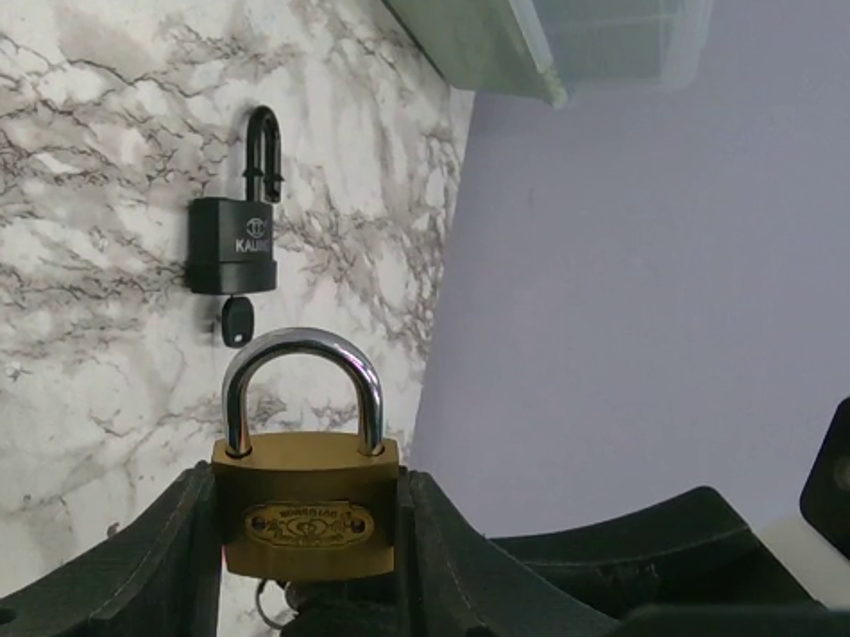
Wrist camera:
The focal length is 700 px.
If the picture loses rows of pixels from its top, does the black padlock at (231,229) outlast the brass padlock at (306,498)?
Answer: no
Does reaching the black padlock at (231,229) with the camera take a longer move than reaching the brass padlock at (306,498)?
Answer: yes
Would the black padlock at (231,229) lead if the black padlock at (231,229) and the brass padlock at (306,498) got reeled in toward the camera together?
Answer: no
In OpenGL-style texture coordinates with v = 0 at the bottom of the image, which has the smaller v, the brass padlock at (306,498) or the black padlock at (231,229)?
Answer: the brass padlock
